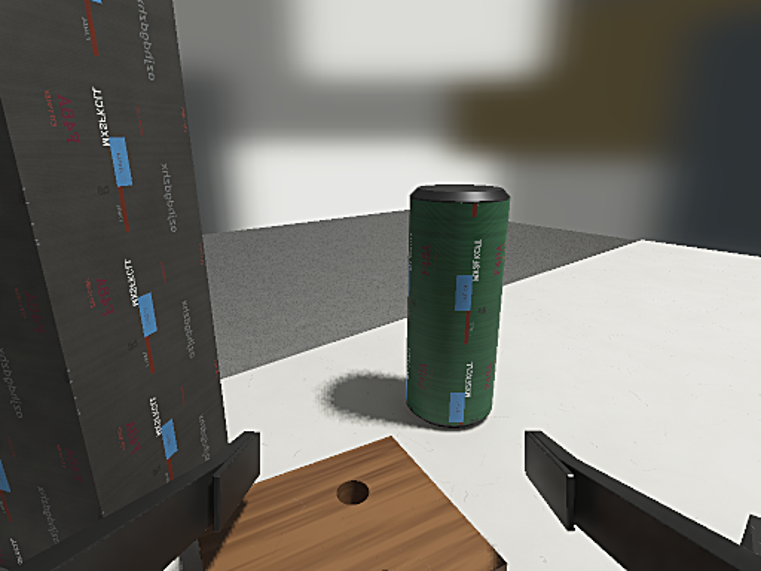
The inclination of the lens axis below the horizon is 18 degrees.
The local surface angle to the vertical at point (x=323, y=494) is 90 degrees.
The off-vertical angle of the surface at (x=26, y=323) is 0 degrees.
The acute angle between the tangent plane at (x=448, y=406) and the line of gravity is 0 degrees.
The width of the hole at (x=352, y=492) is 13 mm.
